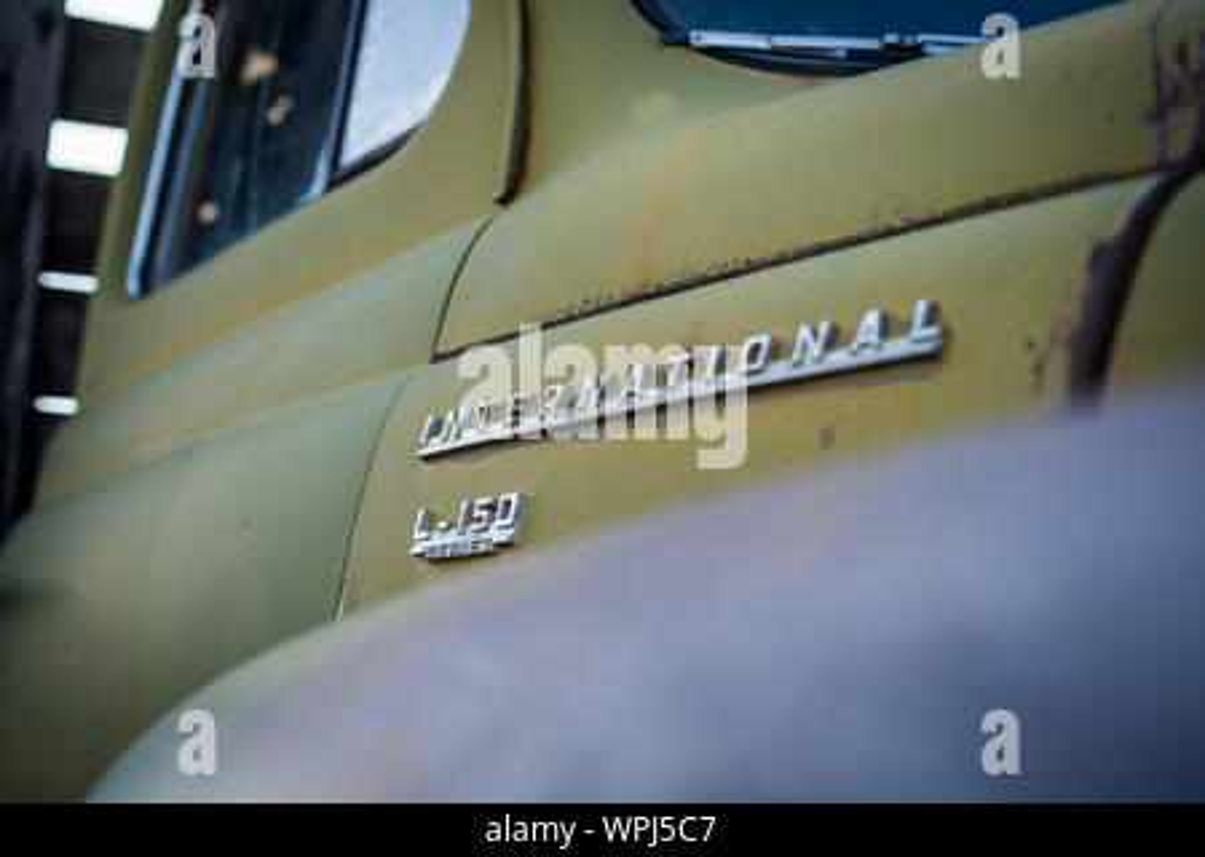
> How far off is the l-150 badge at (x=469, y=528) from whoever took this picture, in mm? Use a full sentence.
In camera coordinates, the l-150 badge at (x=469, y=528) has a depth of 1456 mm.
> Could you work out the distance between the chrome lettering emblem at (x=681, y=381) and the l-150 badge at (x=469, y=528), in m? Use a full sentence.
The chrome lettering emblem at (x=681, y=381) and the l-150 badge at (x=469, y=528) sit about 0.224 m from each other.
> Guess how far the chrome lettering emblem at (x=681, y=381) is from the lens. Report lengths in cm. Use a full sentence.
The chrome lettering emblem at (x=681, y=381) is at a depth of 131.1 cm.
